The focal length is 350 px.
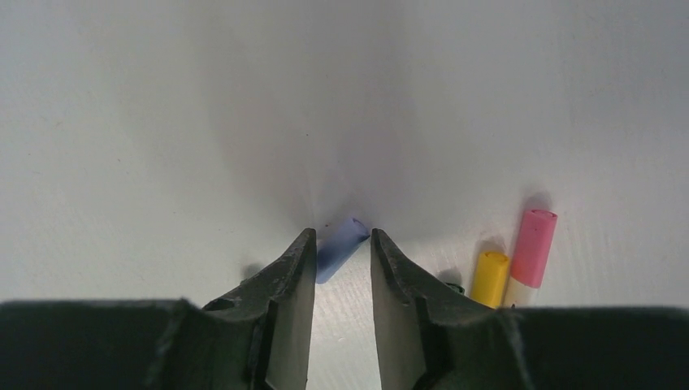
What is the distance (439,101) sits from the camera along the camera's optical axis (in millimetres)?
134

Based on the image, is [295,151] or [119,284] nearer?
[295,151]

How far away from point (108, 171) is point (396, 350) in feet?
0.47

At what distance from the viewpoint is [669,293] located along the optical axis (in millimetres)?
149

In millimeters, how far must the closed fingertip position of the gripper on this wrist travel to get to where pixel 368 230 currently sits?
11

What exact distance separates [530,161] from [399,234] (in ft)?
0.20

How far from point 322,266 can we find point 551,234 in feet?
0.31

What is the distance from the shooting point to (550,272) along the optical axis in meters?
0.15

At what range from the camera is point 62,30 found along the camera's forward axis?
0.447ft

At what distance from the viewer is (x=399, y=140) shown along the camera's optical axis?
139 mm

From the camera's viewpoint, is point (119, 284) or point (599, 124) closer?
point (599, 124)

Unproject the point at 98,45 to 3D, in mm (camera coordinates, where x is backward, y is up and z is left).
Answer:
(-137, 59, 98)

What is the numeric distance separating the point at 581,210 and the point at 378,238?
0.09m

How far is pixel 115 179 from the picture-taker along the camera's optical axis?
0.15 meters

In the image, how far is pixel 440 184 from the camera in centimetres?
14.3

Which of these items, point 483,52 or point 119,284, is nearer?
point 483,52

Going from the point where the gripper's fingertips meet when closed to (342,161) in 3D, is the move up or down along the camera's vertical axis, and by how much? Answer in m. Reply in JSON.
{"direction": "up", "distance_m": 0.031}

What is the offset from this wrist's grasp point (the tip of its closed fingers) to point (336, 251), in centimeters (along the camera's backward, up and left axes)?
(-0.1, -0.7, 0.3)

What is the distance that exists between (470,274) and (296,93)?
10.6 cm

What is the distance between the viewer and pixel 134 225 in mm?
157

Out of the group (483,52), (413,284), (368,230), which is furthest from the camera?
(368,230)

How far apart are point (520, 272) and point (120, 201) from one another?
17.5 centimetres

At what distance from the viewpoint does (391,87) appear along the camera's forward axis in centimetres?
13.4

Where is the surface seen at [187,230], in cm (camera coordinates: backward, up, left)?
(-15.6, -1.6, 7.2)

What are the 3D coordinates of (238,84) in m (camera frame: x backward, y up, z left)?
(-0.137, 0.044, 0.043)

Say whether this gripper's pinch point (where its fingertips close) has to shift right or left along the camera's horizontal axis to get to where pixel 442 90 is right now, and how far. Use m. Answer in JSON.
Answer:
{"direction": "right", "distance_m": 0.038}

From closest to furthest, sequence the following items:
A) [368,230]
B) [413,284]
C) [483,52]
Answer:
[413,284] < [483,52] < [368,230]
